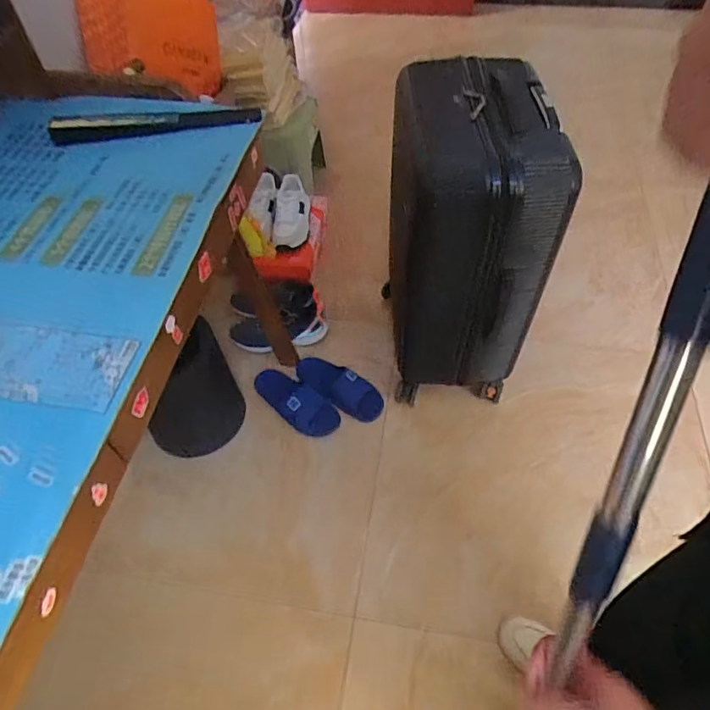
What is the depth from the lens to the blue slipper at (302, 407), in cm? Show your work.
Opposite edges: (260, 372), (332, 433)
Real size parallel to the image plane ≈ 25.6 cm
Apparent size = sqrt((332 - 260)^2 + (433 - 372)^2) = 94 px
Focal length ≈ 530 px
Depth = focal length * real size / apparent size = 530 * 25.6 / 94 = 144.3 cm
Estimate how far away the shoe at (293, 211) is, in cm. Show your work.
Opposite edges: (294, 174), (289, 249)
Real size parallel to the image plane ≈ 22.4 cm
Apparent size = sqrt((294 - 289)^2 + (249 - 174)^2) = 75 px
Depth = focal length * real size / apparent size = 530 * 22.4 / 75 = 158.3 cm
